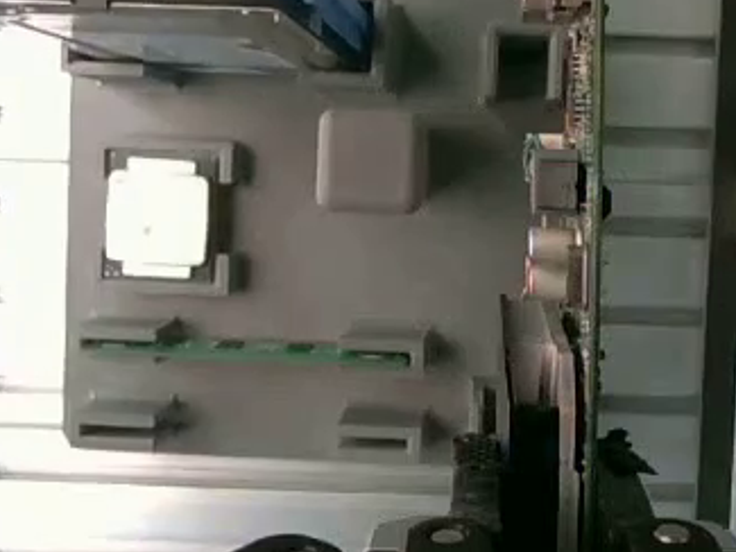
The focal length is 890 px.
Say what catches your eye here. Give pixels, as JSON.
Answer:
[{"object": "edge-on gpu", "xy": [565, 209]}]

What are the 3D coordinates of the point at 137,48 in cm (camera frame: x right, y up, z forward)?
(-8.2, 8.2, 32.9)

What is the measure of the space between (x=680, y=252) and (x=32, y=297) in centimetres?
28.8

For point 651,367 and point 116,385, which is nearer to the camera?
point 651,367

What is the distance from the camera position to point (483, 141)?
14.95 inches

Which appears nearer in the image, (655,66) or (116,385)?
(655,66)

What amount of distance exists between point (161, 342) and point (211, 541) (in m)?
0.10

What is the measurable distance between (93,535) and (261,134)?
19.7cm

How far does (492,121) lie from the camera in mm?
378

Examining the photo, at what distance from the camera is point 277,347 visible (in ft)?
1.27

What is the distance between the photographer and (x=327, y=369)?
0.40 m

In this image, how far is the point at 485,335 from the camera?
38.9 cm

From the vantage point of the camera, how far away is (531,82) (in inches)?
14.51

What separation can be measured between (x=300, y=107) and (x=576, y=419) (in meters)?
0.28

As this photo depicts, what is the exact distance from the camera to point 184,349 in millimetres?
387

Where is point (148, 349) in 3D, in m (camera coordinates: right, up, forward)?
(-0.089, -0.030, 0.390)

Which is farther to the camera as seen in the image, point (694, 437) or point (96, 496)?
point (96, 496)

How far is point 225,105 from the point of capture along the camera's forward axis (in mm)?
390
